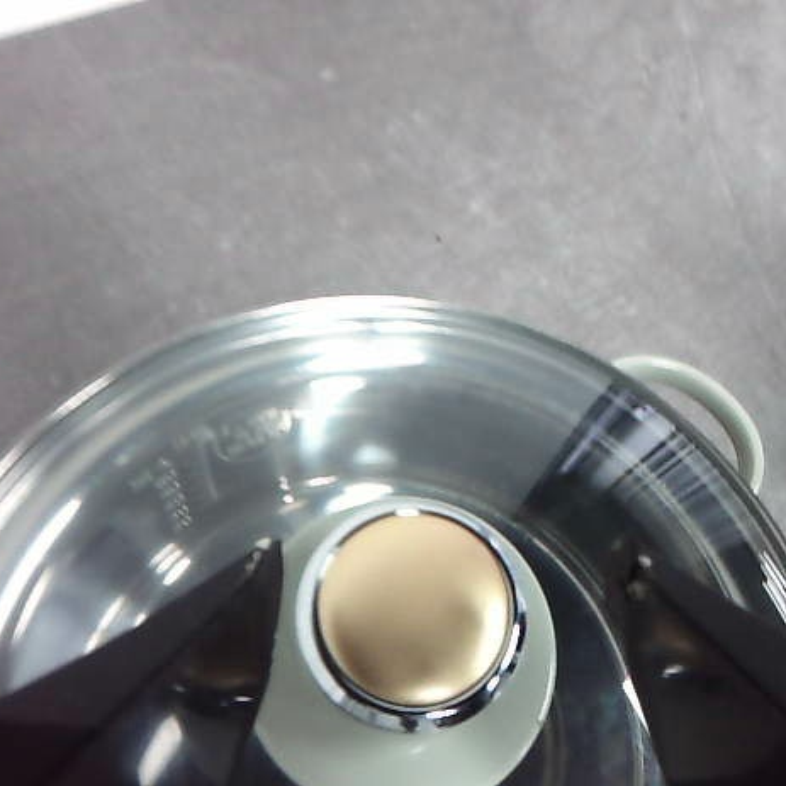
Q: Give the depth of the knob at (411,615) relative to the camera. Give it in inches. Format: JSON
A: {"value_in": 5.9}
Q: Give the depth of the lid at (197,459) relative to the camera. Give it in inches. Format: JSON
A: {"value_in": 9.6}
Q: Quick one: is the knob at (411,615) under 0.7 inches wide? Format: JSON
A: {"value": false}
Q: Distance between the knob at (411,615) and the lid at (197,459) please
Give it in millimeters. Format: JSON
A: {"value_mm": 120}
